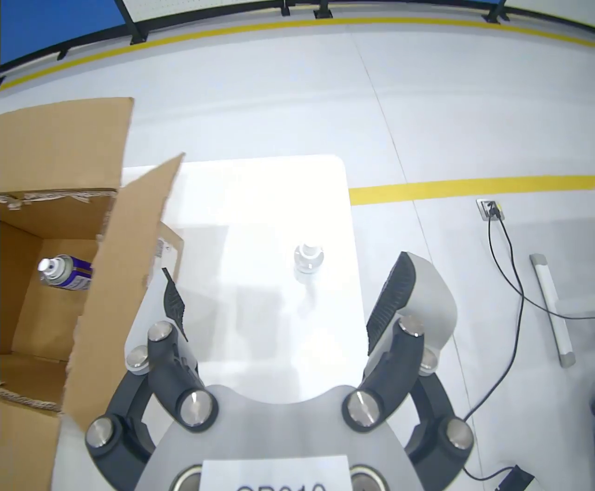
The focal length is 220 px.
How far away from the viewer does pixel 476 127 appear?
4.183 feet

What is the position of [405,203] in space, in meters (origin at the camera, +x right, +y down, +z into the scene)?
(0.523, -0.202, 1.047)

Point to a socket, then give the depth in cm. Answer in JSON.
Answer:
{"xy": [489, 209], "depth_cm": 105.1}

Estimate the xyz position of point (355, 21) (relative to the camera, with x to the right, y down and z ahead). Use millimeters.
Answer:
(495, -1817, 1667)

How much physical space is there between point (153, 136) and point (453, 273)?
1699mm

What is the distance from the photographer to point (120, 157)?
254 millimetres

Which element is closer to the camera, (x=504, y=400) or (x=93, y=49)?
(x=504, y=400)

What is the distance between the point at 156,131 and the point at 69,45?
1.388 meters

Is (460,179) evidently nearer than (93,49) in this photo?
Yes

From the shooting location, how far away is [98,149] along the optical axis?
0.256m

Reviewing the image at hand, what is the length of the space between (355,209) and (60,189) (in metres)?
0.972

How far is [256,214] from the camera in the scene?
41.8 centimetres

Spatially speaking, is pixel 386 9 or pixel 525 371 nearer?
pixel 525 371

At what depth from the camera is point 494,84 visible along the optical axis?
1425mm

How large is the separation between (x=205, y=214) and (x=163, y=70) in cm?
176.8

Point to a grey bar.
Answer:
[553,312]

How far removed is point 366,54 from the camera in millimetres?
1525

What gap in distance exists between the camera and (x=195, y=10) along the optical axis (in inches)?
60.62

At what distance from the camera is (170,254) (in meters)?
0.358

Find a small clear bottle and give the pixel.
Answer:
(308, 259)
